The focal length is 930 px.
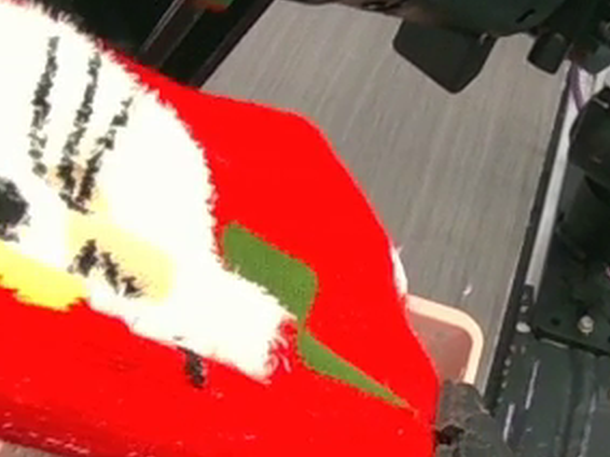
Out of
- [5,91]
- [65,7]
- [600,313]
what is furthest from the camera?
[600,313]

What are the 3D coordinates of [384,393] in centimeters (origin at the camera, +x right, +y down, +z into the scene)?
(0.9, 1.9, 10.6)

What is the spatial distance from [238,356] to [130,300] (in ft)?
0.040

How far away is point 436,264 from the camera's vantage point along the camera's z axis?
650mm

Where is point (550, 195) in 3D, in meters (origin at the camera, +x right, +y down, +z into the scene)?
(0.190, -0.026, 0.704)

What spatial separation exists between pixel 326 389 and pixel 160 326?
0.021 meters

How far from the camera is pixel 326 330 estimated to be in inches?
4.23

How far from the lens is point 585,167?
581 mm

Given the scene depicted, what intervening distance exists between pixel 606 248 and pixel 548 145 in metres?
0.142

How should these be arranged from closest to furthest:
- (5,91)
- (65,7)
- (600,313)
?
(5,91)
(65,7)
(600,313)

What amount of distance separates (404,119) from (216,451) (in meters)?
0.677

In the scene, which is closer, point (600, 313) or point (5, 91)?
point (5, 91)

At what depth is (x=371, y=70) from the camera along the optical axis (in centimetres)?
78.4

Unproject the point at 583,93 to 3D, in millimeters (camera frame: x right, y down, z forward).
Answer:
(240, -116, 785)

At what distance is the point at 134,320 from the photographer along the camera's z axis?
0.085 m

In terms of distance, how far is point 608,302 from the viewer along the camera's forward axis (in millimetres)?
622

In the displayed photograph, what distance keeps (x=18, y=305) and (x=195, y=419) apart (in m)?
0.018

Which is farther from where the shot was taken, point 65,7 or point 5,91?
point 65,7

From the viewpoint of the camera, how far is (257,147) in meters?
0.123

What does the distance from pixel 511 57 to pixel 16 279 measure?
78.3cm

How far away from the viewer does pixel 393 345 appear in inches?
4.55

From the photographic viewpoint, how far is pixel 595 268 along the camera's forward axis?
0.638m
